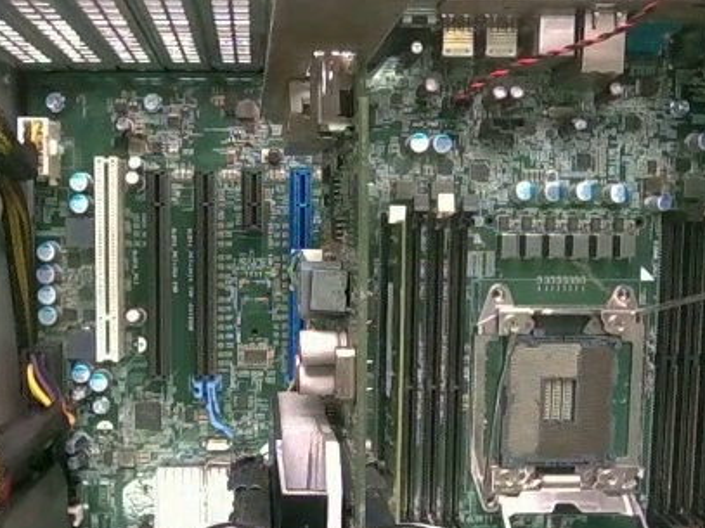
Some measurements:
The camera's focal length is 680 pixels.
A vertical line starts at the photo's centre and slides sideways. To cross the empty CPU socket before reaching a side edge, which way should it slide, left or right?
right
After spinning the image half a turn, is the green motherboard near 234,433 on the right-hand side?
yes
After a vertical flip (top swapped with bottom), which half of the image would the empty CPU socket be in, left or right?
right
